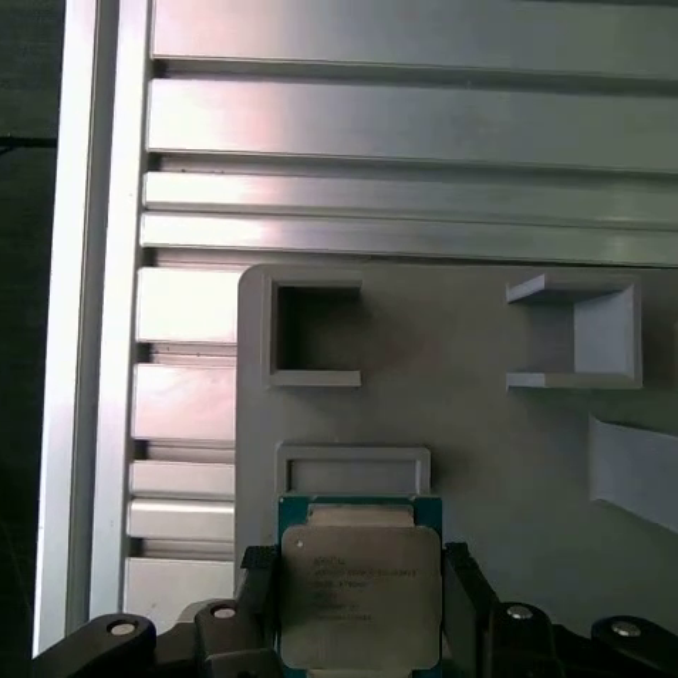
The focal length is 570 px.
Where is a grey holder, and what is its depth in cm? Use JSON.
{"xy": [589, 319], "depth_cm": 21.3}
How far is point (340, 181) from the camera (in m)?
0.235
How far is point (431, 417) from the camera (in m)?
0.225
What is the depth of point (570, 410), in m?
0.225
